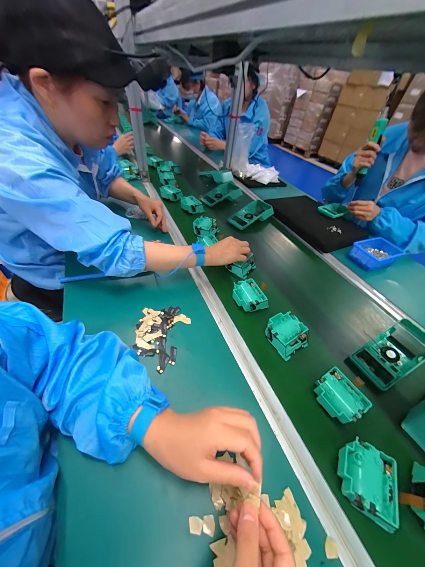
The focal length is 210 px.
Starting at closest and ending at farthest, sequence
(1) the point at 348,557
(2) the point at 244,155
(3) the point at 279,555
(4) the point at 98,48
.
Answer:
(3) the point at 279,555 → (1) the point at 348,557 → (4) the point at 98,48 → (2) the point at 244,155

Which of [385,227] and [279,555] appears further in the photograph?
[385,227]

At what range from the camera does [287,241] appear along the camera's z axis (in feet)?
2.50

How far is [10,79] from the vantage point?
40.3 cm

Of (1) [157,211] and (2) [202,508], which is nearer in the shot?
(2) [202,508]

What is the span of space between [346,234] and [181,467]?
33.05 inches

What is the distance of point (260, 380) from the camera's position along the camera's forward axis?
393mm

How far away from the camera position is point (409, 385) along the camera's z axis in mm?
425

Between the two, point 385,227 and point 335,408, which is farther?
point 385,227

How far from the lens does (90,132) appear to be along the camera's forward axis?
0.45m

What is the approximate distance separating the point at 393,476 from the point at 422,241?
0.89 m

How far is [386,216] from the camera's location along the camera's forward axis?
2.638 feet

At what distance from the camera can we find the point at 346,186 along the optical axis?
905 mm

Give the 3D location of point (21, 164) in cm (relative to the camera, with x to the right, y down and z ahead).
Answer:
(-34.9, -21.7, 38.1)

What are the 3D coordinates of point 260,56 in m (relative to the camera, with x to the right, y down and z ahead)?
(0.165, -0.787, 0.722)

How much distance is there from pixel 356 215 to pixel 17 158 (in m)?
1.02

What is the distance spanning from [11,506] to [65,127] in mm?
604

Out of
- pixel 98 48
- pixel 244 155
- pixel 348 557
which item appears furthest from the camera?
pixel 244 155

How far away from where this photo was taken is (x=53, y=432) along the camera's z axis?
0.35 meters

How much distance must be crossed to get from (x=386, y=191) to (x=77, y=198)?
1.08 m

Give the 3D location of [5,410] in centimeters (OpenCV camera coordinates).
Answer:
(-21.7, 13.3, 22.0)

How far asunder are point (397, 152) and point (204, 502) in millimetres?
1190

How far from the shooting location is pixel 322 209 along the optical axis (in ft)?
2.83
